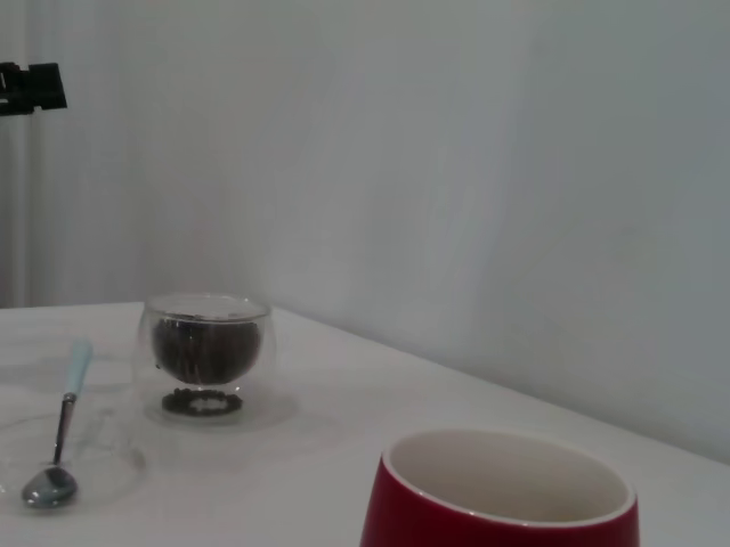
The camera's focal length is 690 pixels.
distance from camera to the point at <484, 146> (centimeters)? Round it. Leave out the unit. 61
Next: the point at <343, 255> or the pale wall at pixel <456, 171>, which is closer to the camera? pale wall at pixel <456, 171>
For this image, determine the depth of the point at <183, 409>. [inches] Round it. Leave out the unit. 19
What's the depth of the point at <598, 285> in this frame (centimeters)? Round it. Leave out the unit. 55
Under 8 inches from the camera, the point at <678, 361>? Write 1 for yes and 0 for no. 0
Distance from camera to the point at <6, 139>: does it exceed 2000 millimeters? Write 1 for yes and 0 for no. 0
